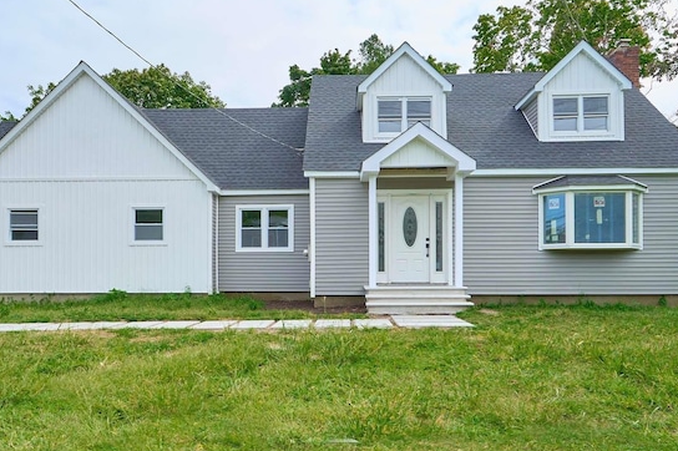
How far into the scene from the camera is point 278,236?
13150 mm

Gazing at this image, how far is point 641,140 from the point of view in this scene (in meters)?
12.0

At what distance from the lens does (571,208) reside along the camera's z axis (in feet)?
36.4

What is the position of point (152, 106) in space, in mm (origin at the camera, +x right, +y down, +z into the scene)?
(-11562, -7392, 29648)

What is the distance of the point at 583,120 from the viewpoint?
1218cm

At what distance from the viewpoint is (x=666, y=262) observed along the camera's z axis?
11.4 meters

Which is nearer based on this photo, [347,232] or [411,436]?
[411,436]

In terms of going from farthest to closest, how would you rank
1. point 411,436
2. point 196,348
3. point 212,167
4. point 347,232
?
1. point 212,167
2. point 347,232
3. point 196,348
4. point 411,436

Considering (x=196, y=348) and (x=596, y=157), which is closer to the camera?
(x=196, y=348)

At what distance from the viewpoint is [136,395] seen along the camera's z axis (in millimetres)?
4478

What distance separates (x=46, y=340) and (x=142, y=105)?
2555 centimetres

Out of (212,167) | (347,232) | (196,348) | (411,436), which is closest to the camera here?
(411,436)

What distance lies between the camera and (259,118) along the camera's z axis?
15635mm

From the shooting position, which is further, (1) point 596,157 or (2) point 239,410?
(1) point 596,157

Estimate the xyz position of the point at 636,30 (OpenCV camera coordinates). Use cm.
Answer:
(1429, -939, 2302)

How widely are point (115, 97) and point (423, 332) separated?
9846 mm

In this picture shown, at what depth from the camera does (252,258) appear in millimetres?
13075

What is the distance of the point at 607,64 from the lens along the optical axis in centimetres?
1187

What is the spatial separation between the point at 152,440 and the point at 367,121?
9.79m

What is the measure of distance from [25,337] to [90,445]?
15.8 ft

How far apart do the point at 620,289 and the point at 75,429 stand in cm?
1162

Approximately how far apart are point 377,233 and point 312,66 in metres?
23.3

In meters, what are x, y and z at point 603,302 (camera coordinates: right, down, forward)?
(6.28, 1.81, 11.49)
